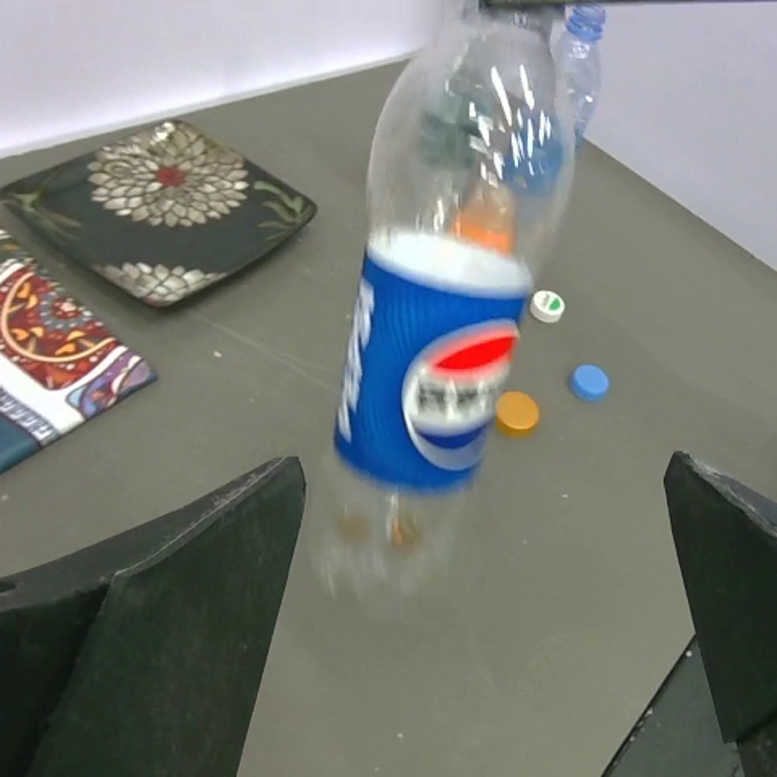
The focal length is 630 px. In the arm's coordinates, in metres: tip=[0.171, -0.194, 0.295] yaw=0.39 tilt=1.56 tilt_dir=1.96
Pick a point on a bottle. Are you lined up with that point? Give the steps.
Bottle: pixel (467, 203)
Going straight down, the gripper lands at: (370, 729)
Gap right in the picture ≈ -0.010 m, after correcting for the viewing angle (in raw pixels, the point is right of the landing spot)
Gap up in the picture ≈ 0.075 m
Picture right, in the arm's axes = (cos(yaw), sin(yaw)) = (cos(0.39), sin(0.39)) = (0.925, 0.380)
Picture up, in the arm's axes = (-sin(yaw), cos(yaw)) = (-0.380, 0.925)
Move = gap right * picture right + gap up * picture up = -0.010 * (0.925, 0.380) + 0.075 * (-0.380, 0.925) = (-0.038, 0.066) m
New position = tip + move = (0.171, -0.194) + (-0.038, 0.066) = (0.133, -0.128) m
Length of the move = sqrt((-0.038)^2 + 0.066^2) = 0.076 m
Lined up (within 0.02 m)? 0.076 >= 0.02, so no
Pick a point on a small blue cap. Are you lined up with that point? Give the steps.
Small blue cap: pixel (590, 384)
Going straight down, the gripper lands at: (370, 729)
Gap right in the picture ≈ 0.159 m
Gap up in the picture ≈ 0.283 m
Picture right, in the arm's axes = (cos(yaw), sin(yaw)) = (cos(0.39), sin(0.39)) = (0.925, 0.380)
Picture up, in the arm's axes = (-sin(yaw), cos(yaw)) = (-0.380, 0.925)
Move = gap right * picture right + gap up * picture up = 0.159 * (0.925, 0.380) + 0.283 * (-0.380, 0.925) = (0.040, 0.322) m
New position = tip + move = (0.171, -0.194) + (0.040, 0.322) = (0.211, 0.128) m
Length of the move = sqrt(0.040^2 + 0.322^2) = 0.324 m
Lined up (within 0.02 m)? 0.324 >= 0.02, so no
